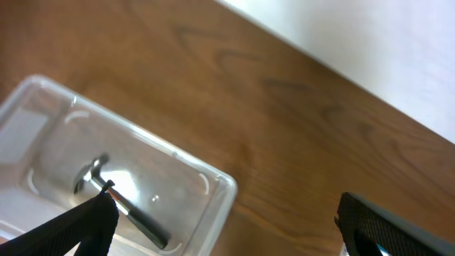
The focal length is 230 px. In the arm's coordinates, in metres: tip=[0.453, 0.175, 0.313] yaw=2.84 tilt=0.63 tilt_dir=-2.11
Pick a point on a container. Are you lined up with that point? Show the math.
Container: pixel (59, 129)
Where the gripper would land, going straight down: (196, 178)
Error right in the picture ≈ -0.232 m
Error up in the picture ≈ 0.082 m
Picture right, in the arm's axes = (cos(yaw), sin(yaw)) = (cos(2.84), sin(2.84)) = (-0.955, 0.297)
Picture up, in the arm's axes = (-sin(yaw), cos(yaw)) = (-0.297, -0.955)
Move = error right · picture right + error up · picture up = -0.232 · (-0.955, 0.297) + 0.082 · (-0.297, -0.955) = (0.197, -0.147) m
New position = tip + move = (0.453, 0.175) + (0.197, -0.147) = (0.650, 0.028) m
Distance to move = √(0.197² + (-0.147)²) = 0.246 m
Lined up (within 0.02 m)? 0.246 ≥ 0.02, so no
